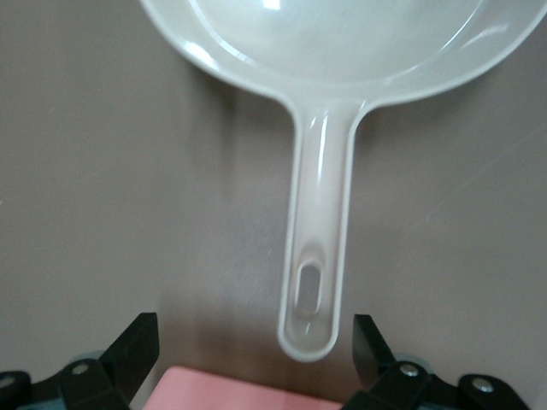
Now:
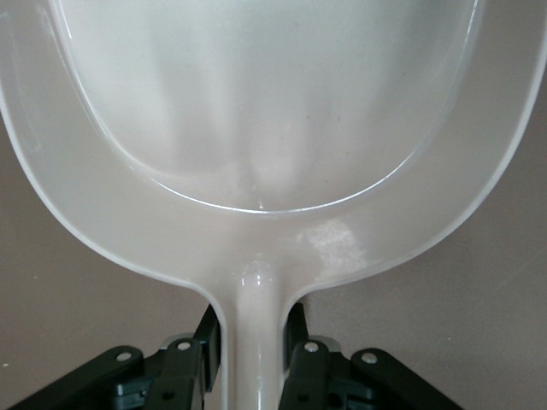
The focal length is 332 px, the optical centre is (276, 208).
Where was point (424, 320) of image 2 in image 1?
[409, 200]
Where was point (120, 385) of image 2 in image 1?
on the gripper
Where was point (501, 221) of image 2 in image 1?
[487, 114]
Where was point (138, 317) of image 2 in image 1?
[149, 166]
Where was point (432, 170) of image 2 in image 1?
[444, 49]
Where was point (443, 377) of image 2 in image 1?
[415, 257]
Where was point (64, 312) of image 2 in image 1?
[75, 152]
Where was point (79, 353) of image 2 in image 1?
[80, 199]
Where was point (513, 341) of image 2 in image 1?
[477, 228]
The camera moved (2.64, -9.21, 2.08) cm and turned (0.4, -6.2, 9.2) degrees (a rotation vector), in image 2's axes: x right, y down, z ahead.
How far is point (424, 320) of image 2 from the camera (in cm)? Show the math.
In image 1: (409, 200)
Lens distortion: small
Corrected for the turn = (409, 200) rotated by (-0.4, 6.2, -9.2) degrees = (450, 177)
Disparity in y = 177 - 320 = -143 px
Pixels from centre = 177 - 208 = -31 px
Depth = (focal length * move down - pixels from centre * move ahead) / disparity = (332 * (-9.21) - (-31) * 2.08) / (-143) = (-3057.72 - (-64.48)) / (-143) = -2993.24 / (-143) = 20.9 cm
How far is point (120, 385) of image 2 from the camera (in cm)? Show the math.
In image 1: it moves with the camera, so can't triangulate
Estimated depth: about 10.3 cm
